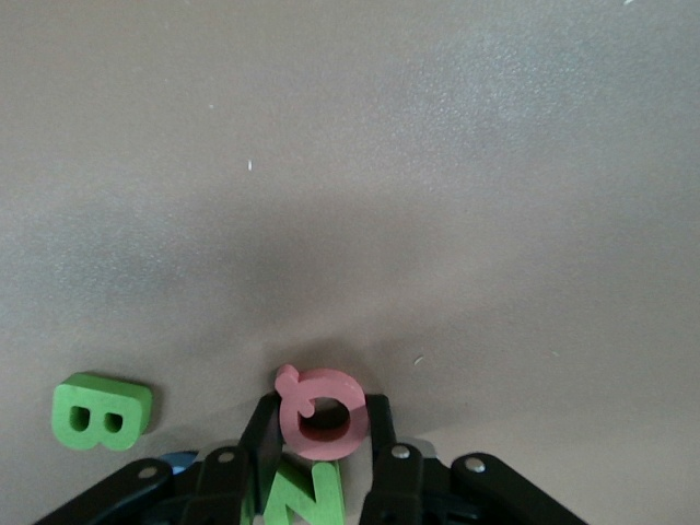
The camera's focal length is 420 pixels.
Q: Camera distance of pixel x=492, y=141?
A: approx. 5.4 in
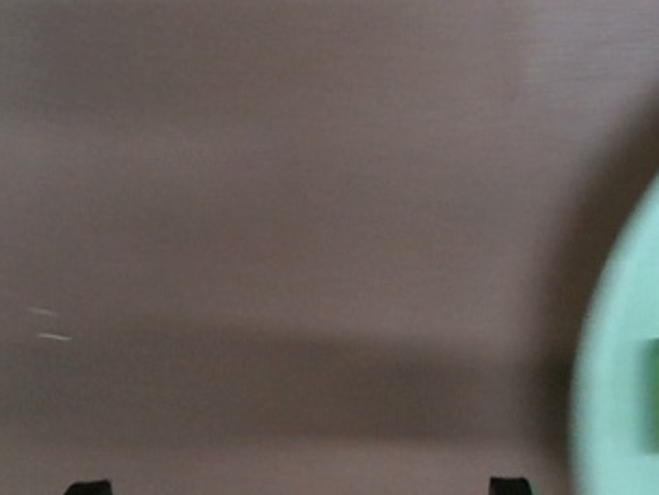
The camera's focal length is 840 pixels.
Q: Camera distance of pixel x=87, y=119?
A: approx. 8.2 in
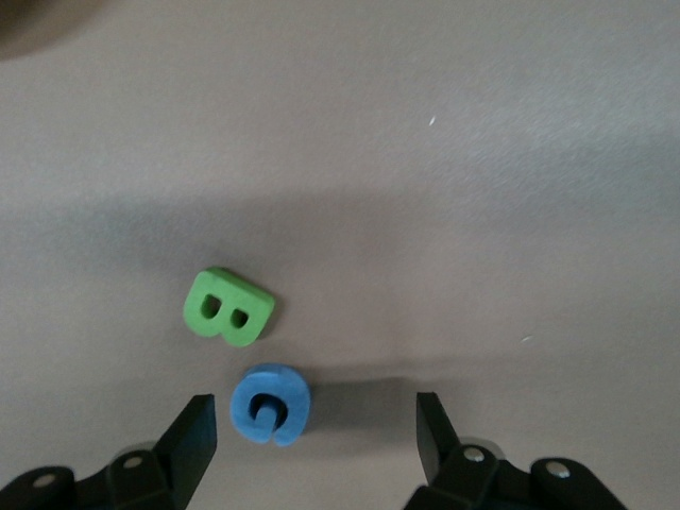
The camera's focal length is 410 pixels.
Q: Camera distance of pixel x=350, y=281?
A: approx. 6.3 in
